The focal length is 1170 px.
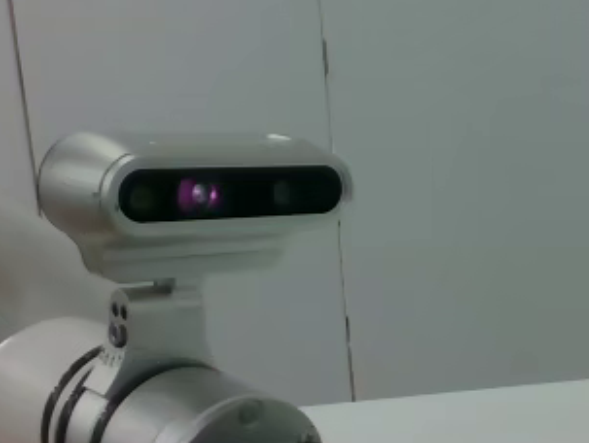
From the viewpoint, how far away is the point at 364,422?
26.60 inches

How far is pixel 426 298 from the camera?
4.551 ft

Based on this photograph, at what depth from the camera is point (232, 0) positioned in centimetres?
135.8

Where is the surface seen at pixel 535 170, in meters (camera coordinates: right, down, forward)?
(0.279, -0.060, 1.345)

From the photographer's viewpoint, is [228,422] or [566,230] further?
[566,230]

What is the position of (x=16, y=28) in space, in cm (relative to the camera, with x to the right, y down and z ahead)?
(-31.4, -22.1, 139.6)

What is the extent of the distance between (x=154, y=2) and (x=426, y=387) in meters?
0.551

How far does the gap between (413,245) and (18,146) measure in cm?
47.1

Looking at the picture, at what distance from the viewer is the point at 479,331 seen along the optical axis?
1.387m

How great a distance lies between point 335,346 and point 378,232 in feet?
0.488

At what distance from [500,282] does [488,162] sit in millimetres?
145

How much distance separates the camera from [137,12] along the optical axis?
1.373 m

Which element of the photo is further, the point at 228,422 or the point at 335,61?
the point at 335,61

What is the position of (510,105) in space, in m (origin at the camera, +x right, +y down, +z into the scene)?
(0.247, -0.134, 1.336)

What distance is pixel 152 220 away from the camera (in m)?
0.378

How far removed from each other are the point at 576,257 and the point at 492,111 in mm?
199

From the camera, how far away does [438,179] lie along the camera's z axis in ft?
4.465

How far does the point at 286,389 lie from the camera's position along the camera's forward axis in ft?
4.674

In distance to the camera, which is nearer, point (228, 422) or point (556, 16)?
point (228, 422)

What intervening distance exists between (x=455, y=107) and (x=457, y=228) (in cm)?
14.2

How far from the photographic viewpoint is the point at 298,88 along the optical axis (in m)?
1.364
